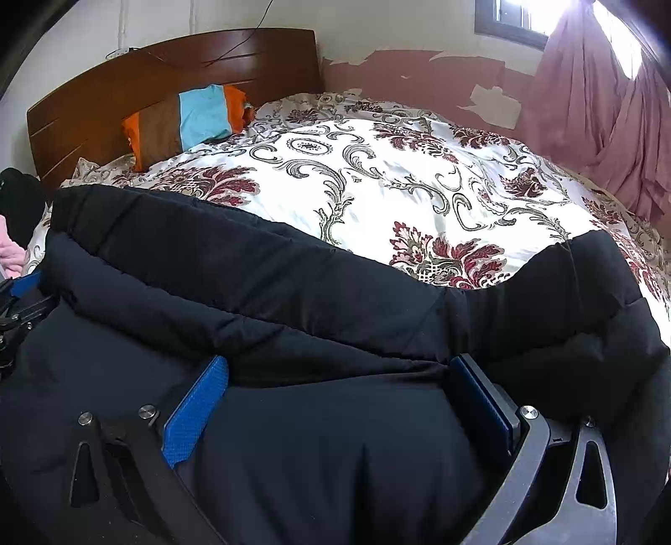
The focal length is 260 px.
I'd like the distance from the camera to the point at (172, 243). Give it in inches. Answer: 5 in
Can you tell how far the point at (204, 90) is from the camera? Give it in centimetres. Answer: 69 cm
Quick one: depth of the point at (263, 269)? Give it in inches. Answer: 5 in
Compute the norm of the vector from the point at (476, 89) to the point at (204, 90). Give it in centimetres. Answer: 106 cm
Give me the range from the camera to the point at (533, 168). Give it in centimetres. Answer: 41 cm
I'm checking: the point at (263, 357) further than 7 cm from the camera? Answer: Yes
